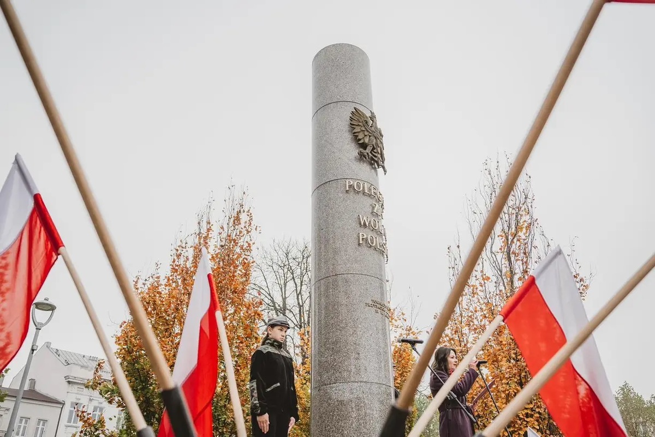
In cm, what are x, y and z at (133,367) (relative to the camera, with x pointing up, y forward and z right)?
(-332, 1155, -431)

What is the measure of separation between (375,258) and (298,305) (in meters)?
16.7

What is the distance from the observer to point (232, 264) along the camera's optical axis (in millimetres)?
15602

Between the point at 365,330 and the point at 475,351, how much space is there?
353cm

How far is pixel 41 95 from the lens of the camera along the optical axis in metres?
0.98

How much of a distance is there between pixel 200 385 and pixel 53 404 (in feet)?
125

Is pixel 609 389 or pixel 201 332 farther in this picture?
pixel 201 332

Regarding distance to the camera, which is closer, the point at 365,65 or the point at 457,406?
the point at 457,406

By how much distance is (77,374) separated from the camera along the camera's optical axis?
119 ft

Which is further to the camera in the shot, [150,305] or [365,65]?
[150,305]

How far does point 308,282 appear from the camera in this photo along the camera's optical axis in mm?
21969

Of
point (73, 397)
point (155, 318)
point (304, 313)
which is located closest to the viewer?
point (155, 318)

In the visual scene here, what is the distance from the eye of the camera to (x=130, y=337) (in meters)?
12.3

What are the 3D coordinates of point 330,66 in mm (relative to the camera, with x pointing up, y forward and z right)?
(1942, 6660, 38)

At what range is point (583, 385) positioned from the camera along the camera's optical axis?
2.23m

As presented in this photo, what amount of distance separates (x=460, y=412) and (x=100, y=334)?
406cm

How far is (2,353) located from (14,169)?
83 centimetres

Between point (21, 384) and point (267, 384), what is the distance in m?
7.33

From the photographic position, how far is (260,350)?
4.55 metres

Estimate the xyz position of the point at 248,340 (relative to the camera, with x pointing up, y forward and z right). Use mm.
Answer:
(-3170, 13492, -2045)

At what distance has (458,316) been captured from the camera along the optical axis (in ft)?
49.5

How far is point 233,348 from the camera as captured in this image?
13.2 meters

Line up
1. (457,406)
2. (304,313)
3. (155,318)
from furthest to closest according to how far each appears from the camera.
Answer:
(304,313) > (155,318) > (457,406)
